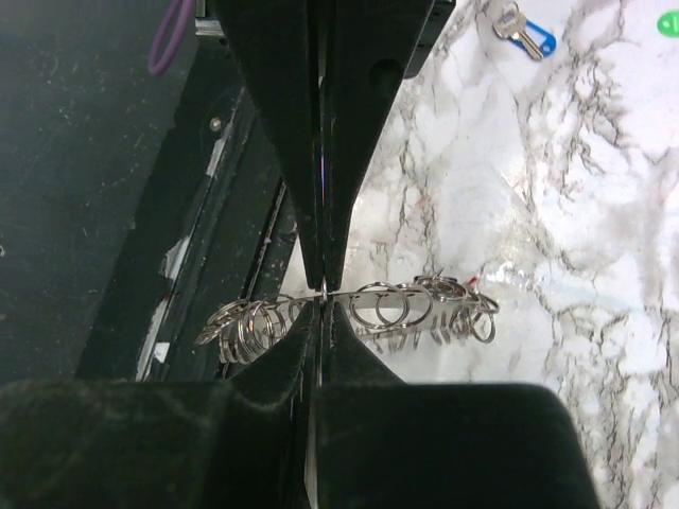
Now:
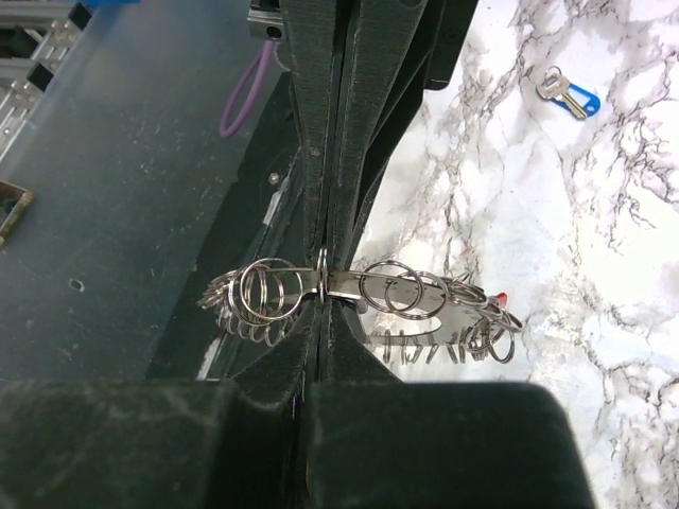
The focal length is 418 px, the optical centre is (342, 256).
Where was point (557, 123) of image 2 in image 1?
[513, 64]
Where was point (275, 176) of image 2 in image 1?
[216, 122]
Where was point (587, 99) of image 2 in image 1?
[543, 38]
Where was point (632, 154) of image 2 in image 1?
[585, 97]
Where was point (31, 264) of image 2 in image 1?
out of view
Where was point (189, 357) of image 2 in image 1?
[134, 322]
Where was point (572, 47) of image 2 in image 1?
out of view
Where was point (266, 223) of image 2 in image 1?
[210, 174]
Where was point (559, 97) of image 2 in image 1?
[516, 35]
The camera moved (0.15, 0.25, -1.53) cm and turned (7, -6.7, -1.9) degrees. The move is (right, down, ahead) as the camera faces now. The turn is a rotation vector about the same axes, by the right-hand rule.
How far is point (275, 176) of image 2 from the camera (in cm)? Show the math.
In image 1: (216, 122)
Lens distortion: small
Corrected for the turn = (216, 122) rotated by (-7, 6.7, 1.9) degrees = (274, 176)
Parallax in x = 274 - 275 = -1 px, too small to triangulate
Estimated depth ≈ 41.8 cm
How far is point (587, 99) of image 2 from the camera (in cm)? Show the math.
In image 1: (543, 38)
Lens distortion: small
Corrected for the turn = (543, 38) rotated by (-7, 6.7, 1.9) degrees = (600, 95)
Parallax in x = 600 - 587 = 13 px
Pixels from centre = 600 - 342 = 258 px
Depth = (focal length · move right - pixels from centre · move ahead) / parallax = (418 · 0.15 - 258 · (-1.53)) / 13 = (62.7 - (-394.74)) / 13 = 457.44 / 13 = 35.2 cm
